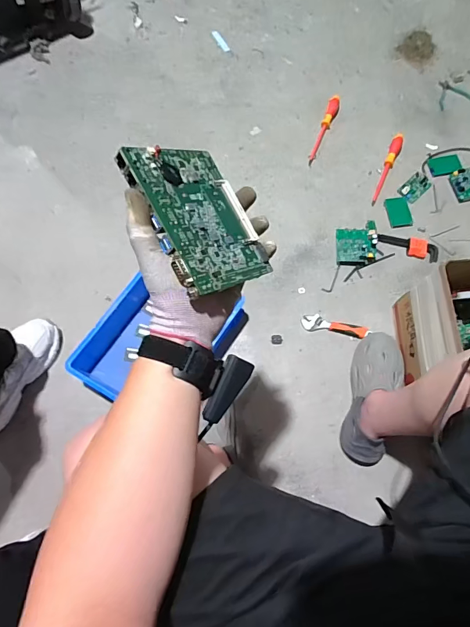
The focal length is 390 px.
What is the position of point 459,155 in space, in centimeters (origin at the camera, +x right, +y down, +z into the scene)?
(66.5, -46.4, 108.7)

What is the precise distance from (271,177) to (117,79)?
1.866ft

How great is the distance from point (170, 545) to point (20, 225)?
3.411 ft

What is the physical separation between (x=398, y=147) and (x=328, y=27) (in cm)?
51.3

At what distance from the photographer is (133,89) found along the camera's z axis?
123.4 centimetres

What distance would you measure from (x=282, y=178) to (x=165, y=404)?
92.4 cm

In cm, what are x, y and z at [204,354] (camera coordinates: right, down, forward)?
(-2.6, 4.0, 36.5)

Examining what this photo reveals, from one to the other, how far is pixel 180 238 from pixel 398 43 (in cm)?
134.3

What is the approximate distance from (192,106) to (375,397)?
100.0 centimetres

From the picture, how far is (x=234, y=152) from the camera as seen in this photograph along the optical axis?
1.146 meters

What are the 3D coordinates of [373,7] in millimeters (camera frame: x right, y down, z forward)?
(471, -1022, 1302)

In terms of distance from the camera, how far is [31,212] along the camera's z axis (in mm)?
1129

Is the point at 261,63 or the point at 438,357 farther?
the point at 261,63

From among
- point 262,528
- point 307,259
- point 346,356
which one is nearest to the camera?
point 262,528

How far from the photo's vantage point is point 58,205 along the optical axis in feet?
3.653

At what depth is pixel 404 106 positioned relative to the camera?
1.172 meters

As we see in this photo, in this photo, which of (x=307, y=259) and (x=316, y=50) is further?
(x=316, y=50)

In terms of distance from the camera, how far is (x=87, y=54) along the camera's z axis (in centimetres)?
130.5

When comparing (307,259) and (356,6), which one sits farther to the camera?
(356,6)

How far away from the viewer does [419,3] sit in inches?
50.66

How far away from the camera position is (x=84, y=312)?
1027 millimetres

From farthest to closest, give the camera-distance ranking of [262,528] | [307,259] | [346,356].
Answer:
[307,259]
[346,356]
[262,528]

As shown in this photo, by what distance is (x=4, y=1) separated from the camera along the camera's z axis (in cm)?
124.2
